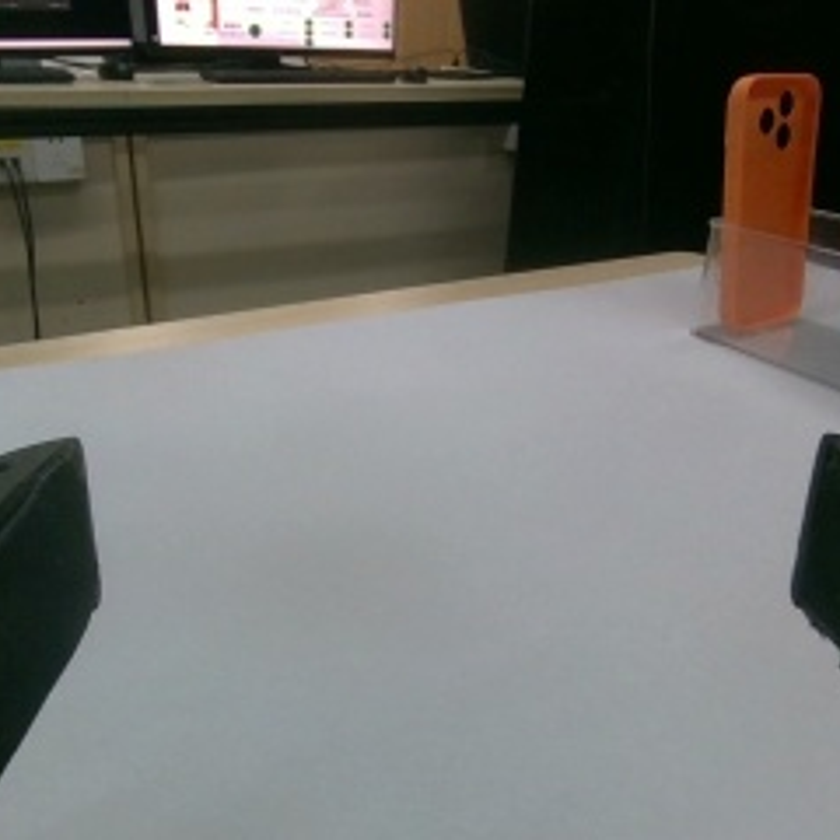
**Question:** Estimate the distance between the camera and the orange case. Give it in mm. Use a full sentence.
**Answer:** From the lens, the orange case is about 450 millimeters away.

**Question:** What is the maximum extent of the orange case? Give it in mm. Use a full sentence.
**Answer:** From one end to the other, the orange case is roughly 149 millimeters.

